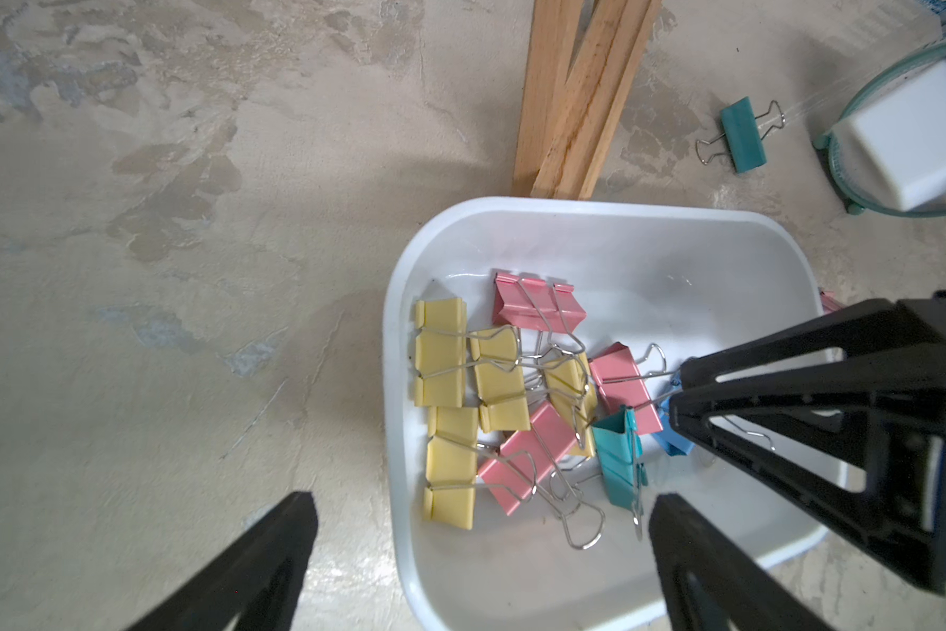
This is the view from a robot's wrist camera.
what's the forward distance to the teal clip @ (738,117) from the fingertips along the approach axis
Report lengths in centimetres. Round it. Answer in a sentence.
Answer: To be level with the teal clip @ (738,117), the gripper must still advance 25 cm.
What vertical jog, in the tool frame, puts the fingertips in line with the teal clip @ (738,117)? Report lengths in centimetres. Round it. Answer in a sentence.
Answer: For the arm to point straight at the teal clip @ (738,117), its up/down shift in the tool frame is 9 cm up.
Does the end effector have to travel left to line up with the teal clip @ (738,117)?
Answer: No.
